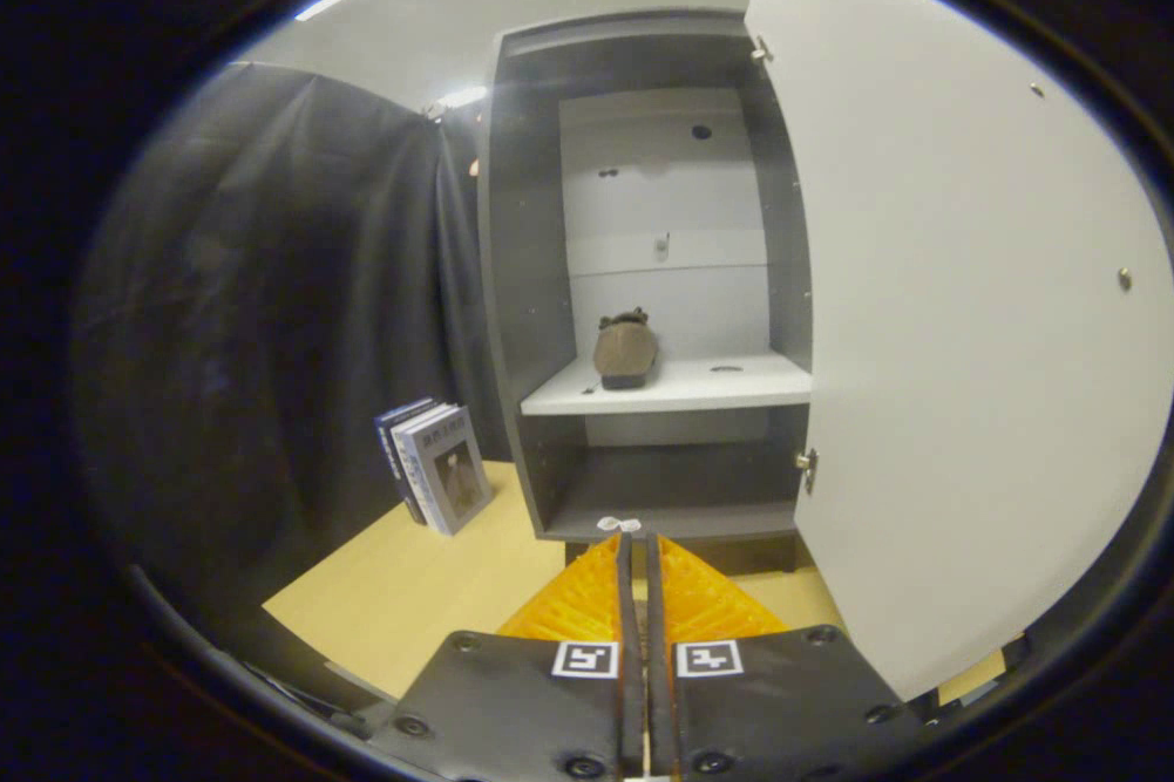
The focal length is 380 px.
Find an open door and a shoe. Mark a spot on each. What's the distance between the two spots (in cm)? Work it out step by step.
Open door: at (961, 335), depth ≈ 15.7 cm
Shoe: at (625, 349), depth ≈ 43.2 cm
Offset across the image ≈ 19.6 cm
Depth offset = 43.2 - 15.7 = 27.5 cm
Total distance = √(offset across the image² + depth offset²) = √(19.6² + 27.5²) = 33.8 cm
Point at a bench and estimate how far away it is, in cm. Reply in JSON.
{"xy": [409, 587], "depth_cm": 45.1}
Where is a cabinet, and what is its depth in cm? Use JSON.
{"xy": [521, 300], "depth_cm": 43.9}
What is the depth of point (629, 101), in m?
0.532
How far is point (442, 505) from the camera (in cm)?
59.8
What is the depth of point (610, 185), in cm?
59.6
